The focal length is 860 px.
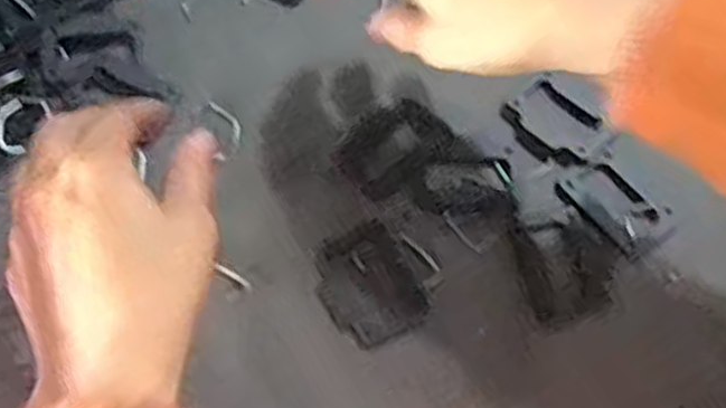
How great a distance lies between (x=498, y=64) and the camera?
32.0cm

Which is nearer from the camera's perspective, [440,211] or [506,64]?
[506,64]

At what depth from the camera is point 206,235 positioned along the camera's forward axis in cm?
31.6

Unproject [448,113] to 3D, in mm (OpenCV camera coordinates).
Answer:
(42, -45, 419)

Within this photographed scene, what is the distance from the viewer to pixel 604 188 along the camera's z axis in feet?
1.311

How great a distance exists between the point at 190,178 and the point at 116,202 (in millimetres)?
50

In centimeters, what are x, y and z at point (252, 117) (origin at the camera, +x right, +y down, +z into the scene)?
(-5.5, -4.3, 42.6)

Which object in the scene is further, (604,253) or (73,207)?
(604,253)

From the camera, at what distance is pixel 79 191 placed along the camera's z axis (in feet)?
0.981

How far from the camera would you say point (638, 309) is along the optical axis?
37.6 centimetres

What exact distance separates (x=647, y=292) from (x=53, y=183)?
0.821 ft

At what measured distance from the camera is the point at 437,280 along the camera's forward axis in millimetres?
386

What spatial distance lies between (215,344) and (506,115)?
0.174 metres

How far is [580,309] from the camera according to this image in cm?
37.8

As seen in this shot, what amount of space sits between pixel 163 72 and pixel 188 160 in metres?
0.108

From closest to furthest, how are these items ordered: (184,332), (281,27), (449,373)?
(184,332) → (449,373) → (281,27)

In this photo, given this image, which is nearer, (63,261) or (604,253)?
(63,261)

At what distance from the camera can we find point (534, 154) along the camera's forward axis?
408mm

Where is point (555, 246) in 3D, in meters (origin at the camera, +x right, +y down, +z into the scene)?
(0.088, 0.019, 0.390)

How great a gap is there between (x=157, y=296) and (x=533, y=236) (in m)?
0.181

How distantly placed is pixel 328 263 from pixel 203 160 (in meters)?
0.079

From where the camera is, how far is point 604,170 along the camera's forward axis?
1.326 feet

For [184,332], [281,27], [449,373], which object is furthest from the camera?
[281,27]
